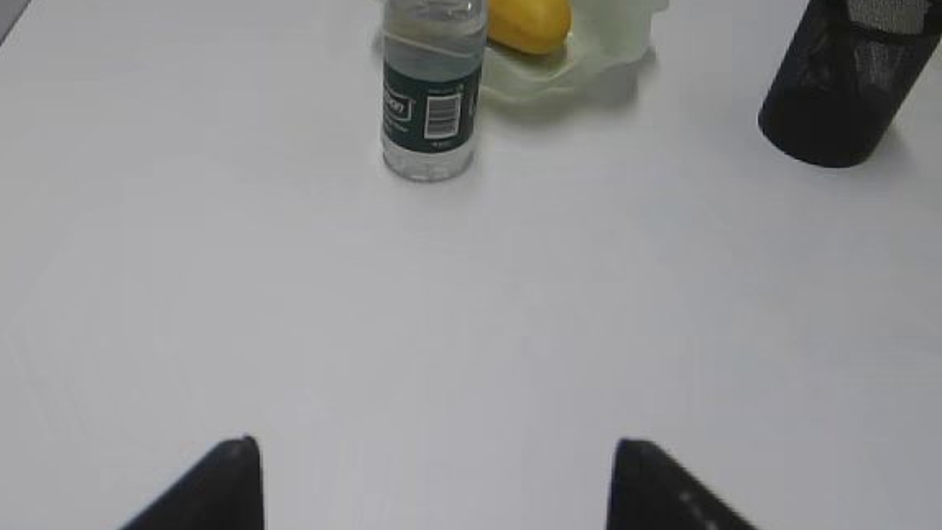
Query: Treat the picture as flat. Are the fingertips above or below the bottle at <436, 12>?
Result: below
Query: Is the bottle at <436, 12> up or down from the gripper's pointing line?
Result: up
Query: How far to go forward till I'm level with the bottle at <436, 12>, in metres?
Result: approximately 0.337m
